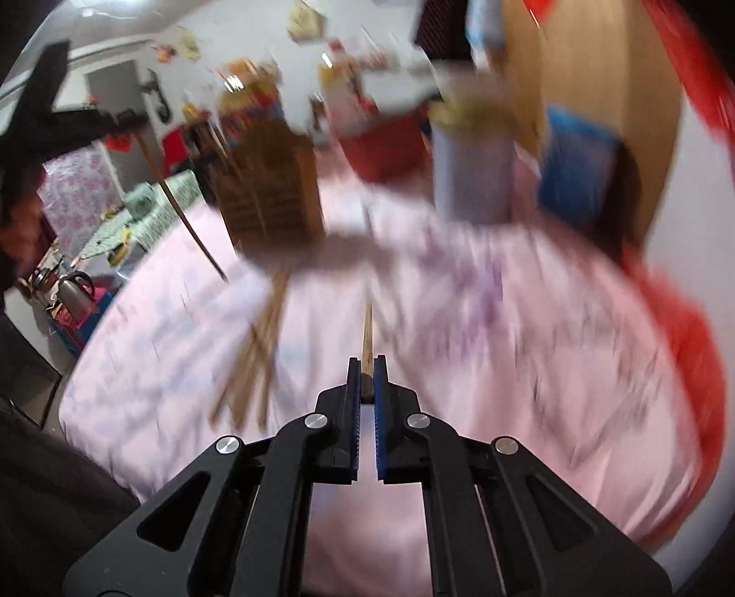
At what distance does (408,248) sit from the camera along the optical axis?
0.375 m

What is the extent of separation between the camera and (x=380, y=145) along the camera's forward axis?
1.460ft

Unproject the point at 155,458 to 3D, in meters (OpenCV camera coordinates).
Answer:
(-0.216, 0.167, 0.190)

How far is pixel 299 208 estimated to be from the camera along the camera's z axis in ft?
1.194

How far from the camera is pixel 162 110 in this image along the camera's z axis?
6.432ft

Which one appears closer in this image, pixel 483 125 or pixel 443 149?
pixel 483 125

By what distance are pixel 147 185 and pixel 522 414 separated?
6.772ft

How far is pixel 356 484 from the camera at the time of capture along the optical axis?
0.586 feet

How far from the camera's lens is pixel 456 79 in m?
0.265

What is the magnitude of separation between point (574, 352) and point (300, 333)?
28.8 cm

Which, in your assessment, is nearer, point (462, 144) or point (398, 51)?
point (462, 144)

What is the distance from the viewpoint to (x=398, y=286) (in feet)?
1.070

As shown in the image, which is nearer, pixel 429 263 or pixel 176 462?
pixel 176 462

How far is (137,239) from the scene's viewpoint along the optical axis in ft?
4.017

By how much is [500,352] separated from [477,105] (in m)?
0.307

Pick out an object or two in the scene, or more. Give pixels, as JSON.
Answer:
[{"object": "dark chopstick", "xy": [184, 216]}, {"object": "pale chopstick", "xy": [368, 331]}]

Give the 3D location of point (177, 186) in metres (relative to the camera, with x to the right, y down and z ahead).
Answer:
(-1.330, -0.753, 1.543)

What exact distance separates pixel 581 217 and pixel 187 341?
603mm
